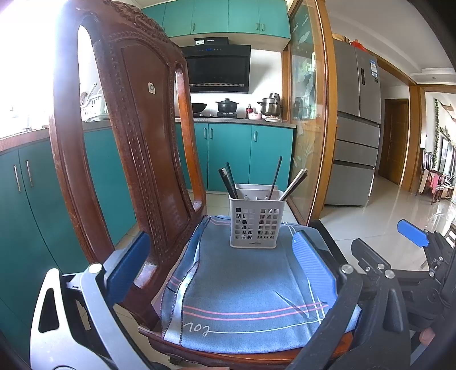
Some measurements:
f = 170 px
From the image, the width of the white slotted utensil basket near (255, 217) is estimated at 127 millimetres.
The cloth near (228, 299) sits 288 millimetres from the camera.
From the white slotted utensil basket near (255, 217) to the cloth near (228, 299) it is 204 millimetres.
